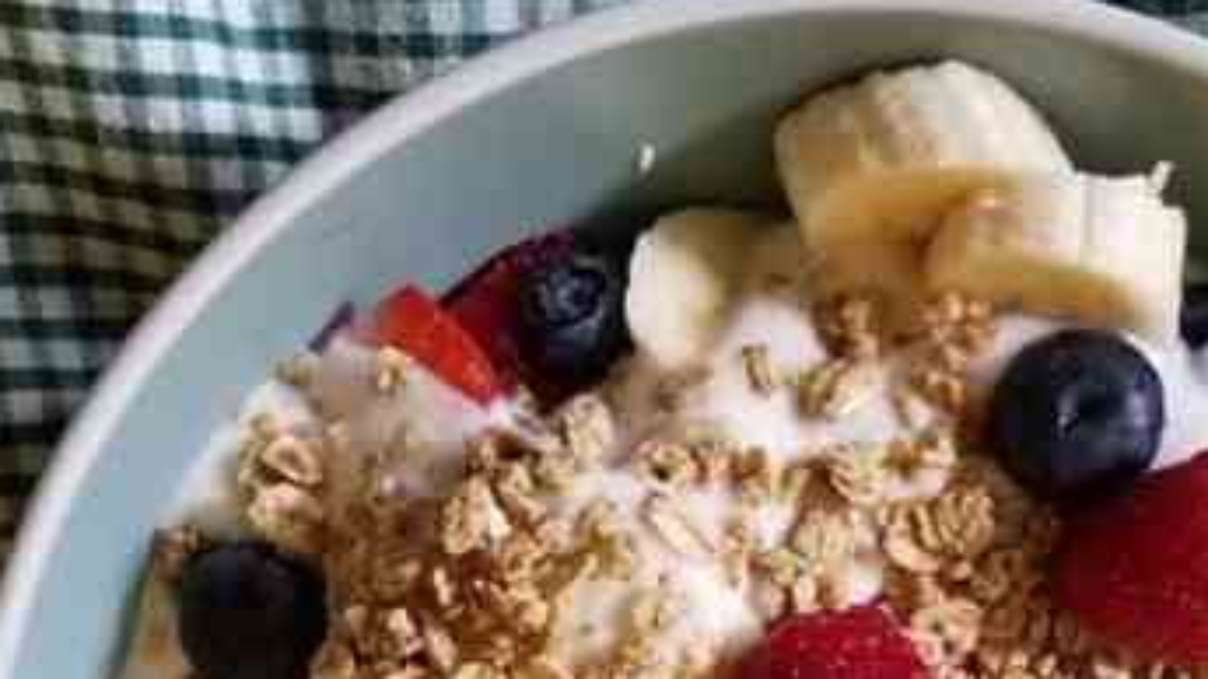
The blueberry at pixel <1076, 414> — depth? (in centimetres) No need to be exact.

38cm

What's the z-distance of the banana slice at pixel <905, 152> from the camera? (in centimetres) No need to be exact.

38cm

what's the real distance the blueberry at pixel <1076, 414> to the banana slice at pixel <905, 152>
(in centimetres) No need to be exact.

3cm

